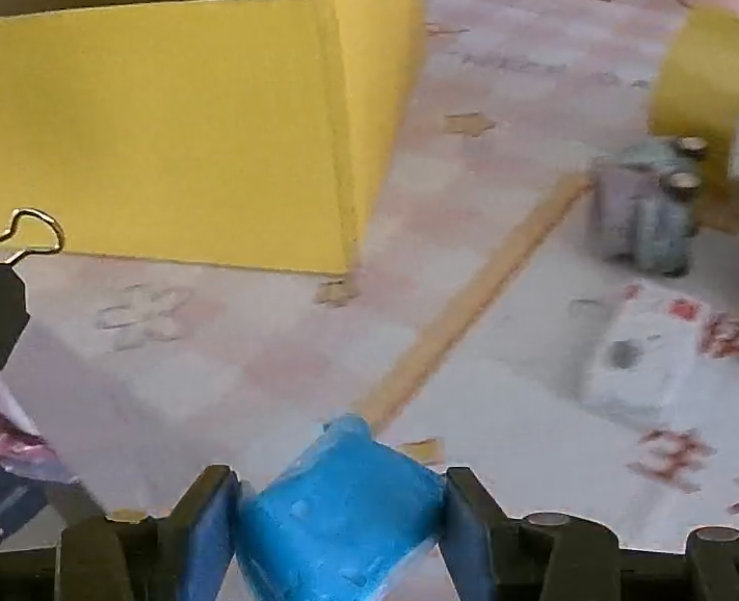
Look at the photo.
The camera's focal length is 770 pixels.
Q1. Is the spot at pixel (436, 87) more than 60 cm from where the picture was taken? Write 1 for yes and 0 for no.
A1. 0

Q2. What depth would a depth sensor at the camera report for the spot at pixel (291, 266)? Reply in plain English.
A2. The depth is 31.1 cm.

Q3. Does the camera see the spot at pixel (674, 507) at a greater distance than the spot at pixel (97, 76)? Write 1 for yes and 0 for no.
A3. 0

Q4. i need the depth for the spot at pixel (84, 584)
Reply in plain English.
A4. It's about 7.6 cm away.

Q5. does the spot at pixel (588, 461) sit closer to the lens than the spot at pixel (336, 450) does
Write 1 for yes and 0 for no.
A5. 0

